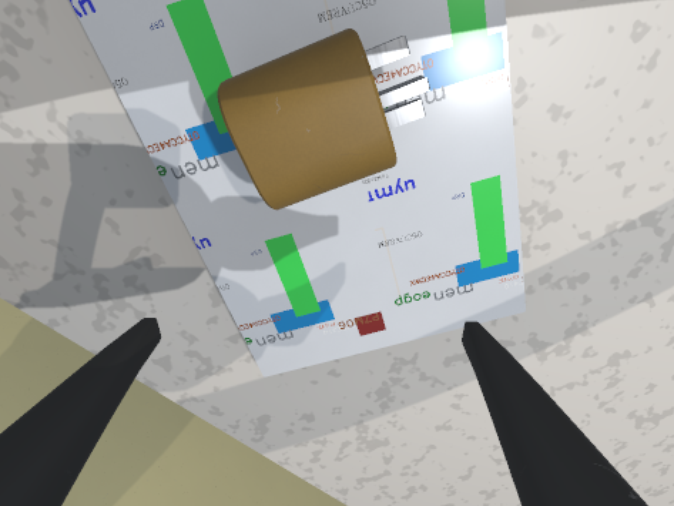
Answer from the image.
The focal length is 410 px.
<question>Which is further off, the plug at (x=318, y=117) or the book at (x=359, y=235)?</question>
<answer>the book</answer>
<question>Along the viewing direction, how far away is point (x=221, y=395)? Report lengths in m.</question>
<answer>0.260 metres</answer>
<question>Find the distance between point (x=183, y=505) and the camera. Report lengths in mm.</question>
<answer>309 millimetres</answer>
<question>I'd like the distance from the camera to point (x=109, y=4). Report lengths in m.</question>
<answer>0.146 metres</answer>
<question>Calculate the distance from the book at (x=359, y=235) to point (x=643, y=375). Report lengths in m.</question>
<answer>0.224 metres</answer>
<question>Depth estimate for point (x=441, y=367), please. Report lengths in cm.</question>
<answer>25.7 centimetres</answer>
